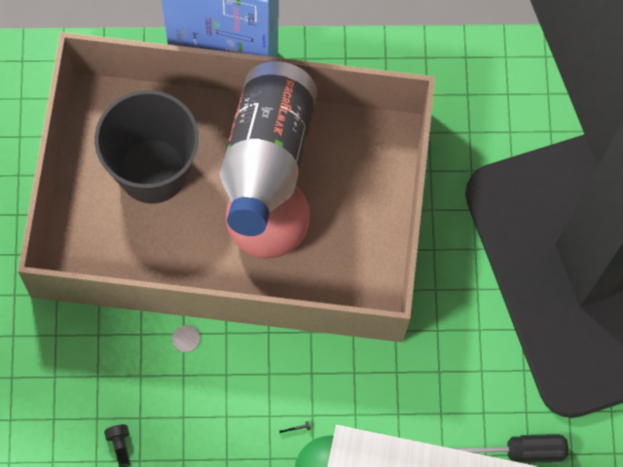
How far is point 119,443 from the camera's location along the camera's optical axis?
132.8 centimetres

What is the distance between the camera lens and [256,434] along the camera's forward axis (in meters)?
1.347

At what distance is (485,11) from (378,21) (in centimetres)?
14.7

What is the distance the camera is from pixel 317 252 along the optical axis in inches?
54.71

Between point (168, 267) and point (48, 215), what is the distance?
0.106 m

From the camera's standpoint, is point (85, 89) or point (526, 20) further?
point (526, 20)

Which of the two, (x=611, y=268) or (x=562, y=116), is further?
(x=562, y=116)

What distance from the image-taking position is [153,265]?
1383mm

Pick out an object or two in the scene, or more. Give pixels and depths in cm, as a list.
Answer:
- bottle (267, 143): 129.0 cm
- screwdriver (530, 449): 132.8 cm

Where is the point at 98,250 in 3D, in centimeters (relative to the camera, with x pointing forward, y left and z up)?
(138.6, 17.2, -1.4)

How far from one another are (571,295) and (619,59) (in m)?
0.261

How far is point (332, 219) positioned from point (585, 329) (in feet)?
0.728

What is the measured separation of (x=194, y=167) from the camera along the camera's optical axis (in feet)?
4.622

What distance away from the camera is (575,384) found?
1355mm

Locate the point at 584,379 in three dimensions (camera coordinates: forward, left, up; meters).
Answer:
(1.356, -0.216, -0.116)

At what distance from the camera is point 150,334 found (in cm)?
136.9

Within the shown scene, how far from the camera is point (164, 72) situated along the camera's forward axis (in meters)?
1.408
